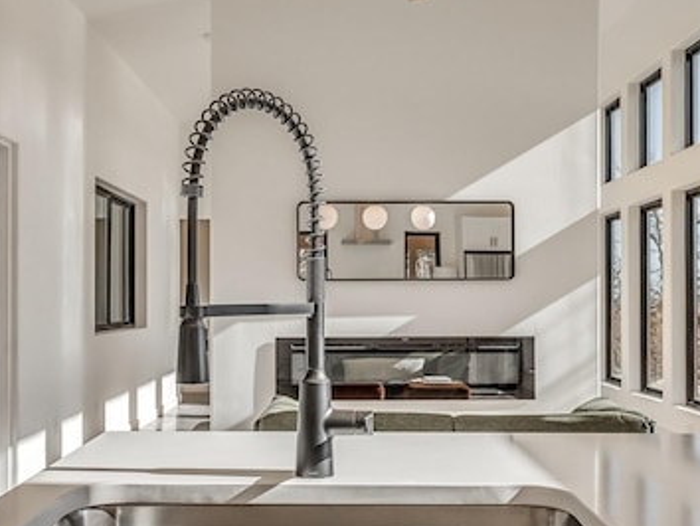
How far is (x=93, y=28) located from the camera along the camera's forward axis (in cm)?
677

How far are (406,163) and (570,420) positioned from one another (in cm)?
372

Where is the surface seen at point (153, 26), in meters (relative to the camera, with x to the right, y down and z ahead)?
(-1.45, -1.74, 7.12)

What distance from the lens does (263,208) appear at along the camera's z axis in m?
6.80

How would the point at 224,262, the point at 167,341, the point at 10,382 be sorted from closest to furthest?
the point at 10,382 < the point at 224,262 < the point at 167,341

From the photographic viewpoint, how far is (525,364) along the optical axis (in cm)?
677

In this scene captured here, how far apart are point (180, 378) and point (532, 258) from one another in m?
5.91

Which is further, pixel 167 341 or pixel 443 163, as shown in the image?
pixel 167 341

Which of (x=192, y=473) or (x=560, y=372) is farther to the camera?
(x=560, y=372)

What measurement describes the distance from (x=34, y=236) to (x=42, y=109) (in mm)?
768

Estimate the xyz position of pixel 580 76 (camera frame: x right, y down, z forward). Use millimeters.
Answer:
(1637, -1324, 7002)

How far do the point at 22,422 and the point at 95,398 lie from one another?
5.13 ft

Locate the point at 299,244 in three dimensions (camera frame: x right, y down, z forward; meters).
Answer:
(-0.36, -0.13, 6.76)

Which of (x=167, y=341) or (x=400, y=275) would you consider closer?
(x=400, y=275)

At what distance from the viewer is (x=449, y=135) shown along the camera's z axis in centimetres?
694

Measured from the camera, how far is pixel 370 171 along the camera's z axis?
6.88 m

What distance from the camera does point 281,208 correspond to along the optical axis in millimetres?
6805

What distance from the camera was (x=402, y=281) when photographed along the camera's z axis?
22.5 feet

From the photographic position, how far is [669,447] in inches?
62.6

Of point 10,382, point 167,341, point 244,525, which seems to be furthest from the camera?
point 167,341

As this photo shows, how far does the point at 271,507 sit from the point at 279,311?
0.28m

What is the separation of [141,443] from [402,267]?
5298mm

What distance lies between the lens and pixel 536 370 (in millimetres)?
6791
